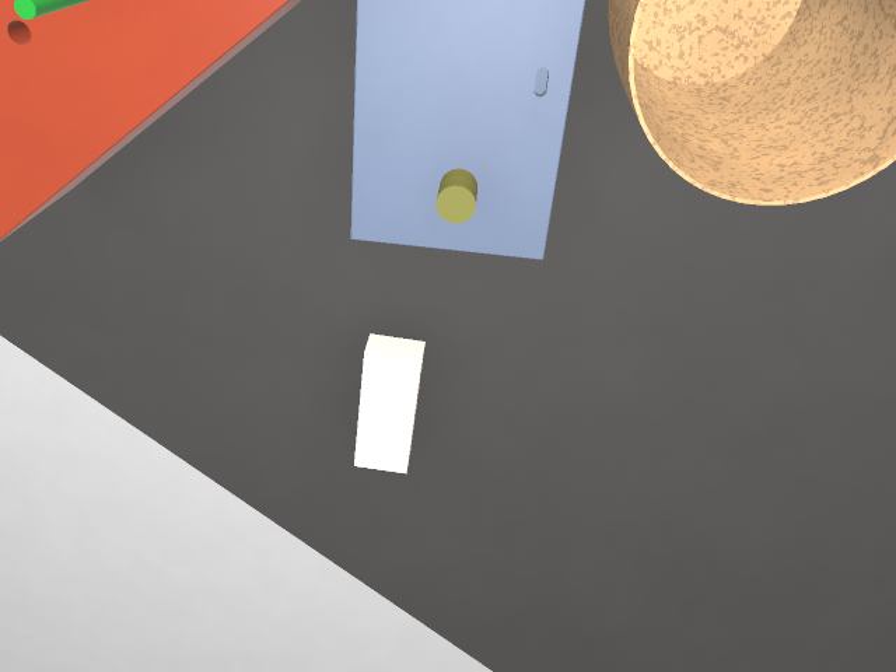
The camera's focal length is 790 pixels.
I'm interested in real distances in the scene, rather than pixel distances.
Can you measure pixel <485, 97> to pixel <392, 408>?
17 cm

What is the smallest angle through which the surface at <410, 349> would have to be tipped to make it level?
90 deg

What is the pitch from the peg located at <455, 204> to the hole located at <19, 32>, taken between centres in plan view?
16 cm

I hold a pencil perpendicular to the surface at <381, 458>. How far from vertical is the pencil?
0 deg

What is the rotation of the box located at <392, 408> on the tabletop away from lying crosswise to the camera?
83 deg

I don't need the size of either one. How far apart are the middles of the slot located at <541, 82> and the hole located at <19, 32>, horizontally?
18 cm

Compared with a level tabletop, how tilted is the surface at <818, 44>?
83 deg

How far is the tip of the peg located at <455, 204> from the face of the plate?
2 cm

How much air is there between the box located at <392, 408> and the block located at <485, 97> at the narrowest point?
7 cm

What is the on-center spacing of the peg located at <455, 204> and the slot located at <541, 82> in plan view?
5 cm

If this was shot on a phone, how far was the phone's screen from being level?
31 deg

